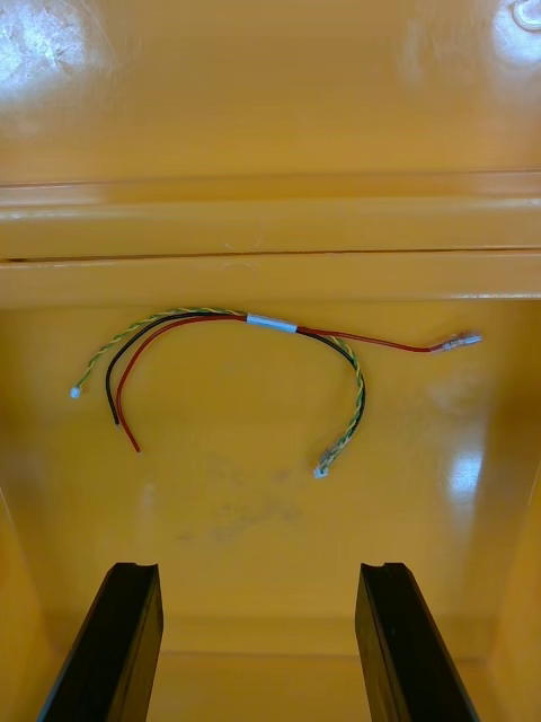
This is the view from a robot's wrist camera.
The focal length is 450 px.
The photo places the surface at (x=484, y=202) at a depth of 0.125 meters.
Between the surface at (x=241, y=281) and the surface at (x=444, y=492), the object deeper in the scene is the surface at (x=444, y=492).
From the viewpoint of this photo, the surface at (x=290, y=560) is 0.268 meters away.
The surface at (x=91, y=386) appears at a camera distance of 0.225 meters.
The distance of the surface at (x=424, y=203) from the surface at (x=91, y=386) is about 0.175 meters.
